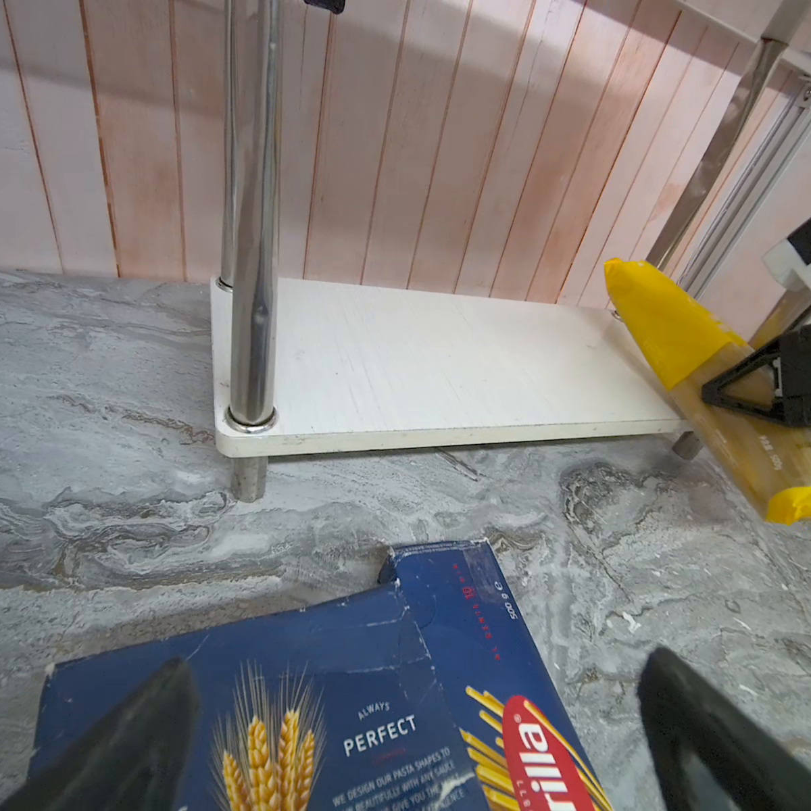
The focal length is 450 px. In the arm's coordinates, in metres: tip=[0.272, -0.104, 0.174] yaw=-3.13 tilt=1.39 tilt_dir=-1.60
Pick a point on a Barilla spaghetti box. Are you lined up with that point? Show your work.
Barilla spaghetti box: at (535, 772)
Where the gripper would land if it went straight down: (355, 807)
Gap right in the picture ≈ 0.080 m
Gap up in the picture ≈ 0.023 m
Picture right, in the arm's axes = (cos(yaw), sin(yaw)) = (cos(-3.13), sin(-3.13)) = (-1.000, -0.012)
Picture up, in the arm's axes = (-sin(yaw), cos(yaw)) = (0.012, -1.000)
Move = gap right · picture right + gap up · picture up = 0.080 · (-1.000, -0.012) + 0.023 · (0.012, -1.000) = (-0.080, -0.024) m
Goal = tip + move = (0.272, -0.104) + (-0.080, -0.024) = (0.192, -0.128) m
Length of the move = √((-0.080)² + (-0.024)²) = 0.084 m
Lined up (within 0.02 m)? 0.084 ≥ 0.02, so no
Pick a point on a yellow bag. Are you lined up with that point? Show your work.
Yellow bag: at (778, 463)
Where the gripper would land if it went straight down: (355, 807)
Gap right in the picture ≈ 0.299 m
Gap up in the picture ≈ 0.210 m
Picture right, in the arm's axes = (cos(yaw), sin(yaw)) = (cos(-3.13), sin(-3.13)) = (-1.000, -0.012)
Picture up, in the arm's axes = (-sin(yaw), cos(yaw)) = (0.012, -1.000)
Move = gap right · picture right + gap up · picture up = 0.299 · (-1.000, -0.012) + 0.210 · (0.012, -1.000) = (-0.296, -0.214) m
Goal = tip + move = (0.272, -0.104) + (-0.296, -0.214) = (-0.024, -0.318) m
Length of the move = √((-0.296)² + (-0.214)²) = 0.365 m
Lined up (within 0.02 m)? 0.365 ≥ 0.02, so no
